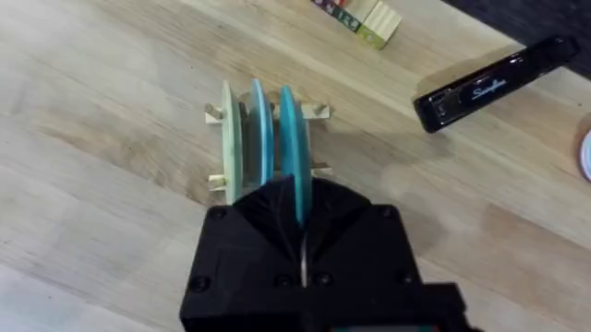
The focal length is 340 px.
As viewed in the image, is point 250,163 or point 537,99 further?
point 537,99

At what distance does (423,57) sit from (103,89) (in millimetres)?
341

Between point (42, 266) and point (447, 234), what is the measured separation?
0.426 meters

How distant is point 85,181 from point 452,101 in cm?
37.2

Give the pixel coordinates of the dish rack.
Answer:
(219, 114)

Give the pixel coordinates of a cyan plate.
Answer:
(293, 138)

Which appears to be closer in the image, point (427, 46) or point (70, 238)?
point (70, 238)

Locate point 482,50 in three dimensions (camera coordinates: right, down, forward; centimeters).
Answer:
(20.6, -12.6, 38.1)

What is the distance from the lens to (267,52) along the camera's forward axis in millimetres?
359

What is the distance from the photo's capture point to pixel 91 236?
344 mm

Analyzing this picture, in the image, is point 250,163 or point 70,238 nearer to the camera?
point 250,163

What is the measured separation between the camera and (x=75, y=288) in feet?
1.124

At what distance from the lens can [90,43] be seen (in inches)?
13.49

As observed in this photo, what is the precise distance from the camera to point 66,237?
341 mm

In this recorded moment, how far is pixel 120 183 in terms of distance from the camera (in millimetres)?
346

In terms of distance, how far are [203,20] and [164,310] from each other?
12.02 inches

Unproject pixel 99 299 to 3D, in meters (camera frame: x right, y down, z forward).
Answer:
(-0.205, 0.142, 0.345)

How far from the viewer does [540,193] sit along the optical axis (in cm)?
38.8

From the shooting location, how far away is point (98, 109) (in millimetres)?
344
